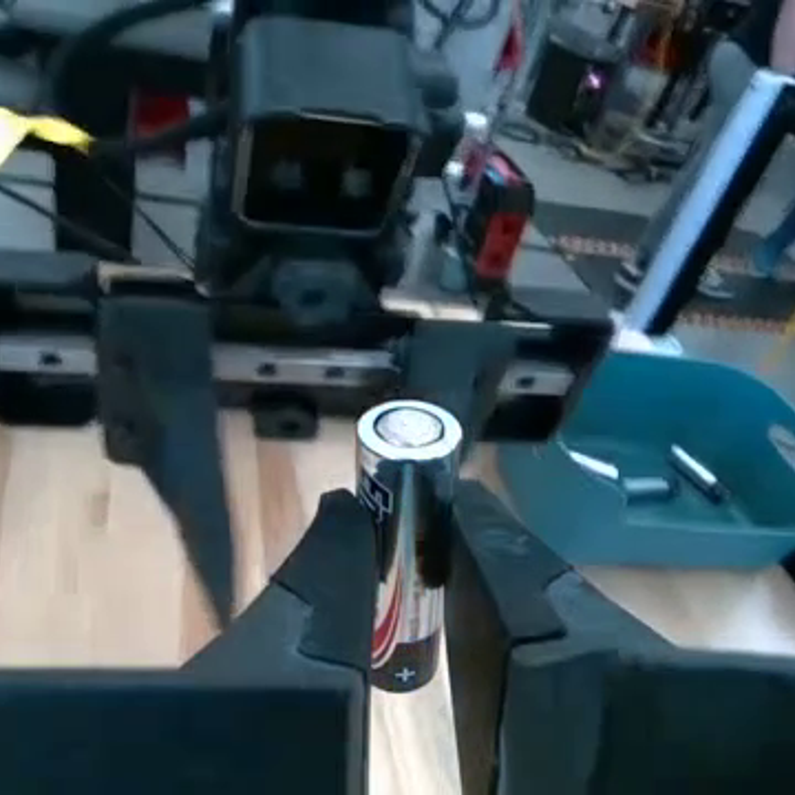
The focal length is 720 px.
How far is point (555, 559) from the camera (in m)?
0.078
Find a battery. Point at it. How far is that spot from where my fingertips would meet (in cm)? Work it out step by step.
Where the fingertips would meet: at (381, 523), depth ~ 10.9 cm
Battery: at (411, 431), depth ~ 9.7 cm
Forward = object depth - fingertip depth = 9.7 - 10.9 = -1.2 cm
Right of the fingertips ~ 0.3 cm
Down from the fingertips ~ -1.4 cm
Straight-line distance = sqrt(forward**2 + right**2 + down**2) = sqrt((-1.2)**2 + 0.3**2 + (-1.4)**2) = 1.9 cm
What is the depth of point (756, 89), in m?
2.066
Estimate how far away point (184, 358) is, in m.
0.176
